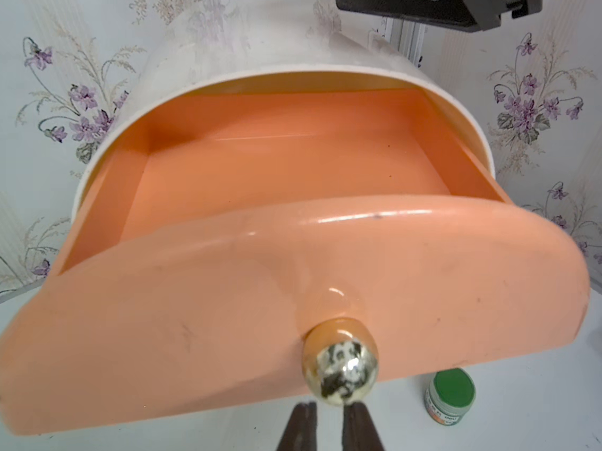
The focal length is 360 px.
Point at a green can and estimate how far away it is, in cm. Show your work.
Pixel: (450, 392)
Edges: (431, 416), (467, 373)
Apparent size = √((467 - 431)² + (416 - 373)²) = 56 px
Physical size ≈ 4.4 cm
Distance = focal length × physical size / apparent size = 360 × 4.4 / 56 = 28.3 cm
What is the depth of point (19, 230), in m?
0.365
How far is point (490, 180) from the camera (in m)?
0.163
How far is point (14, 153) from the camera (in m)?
0.336
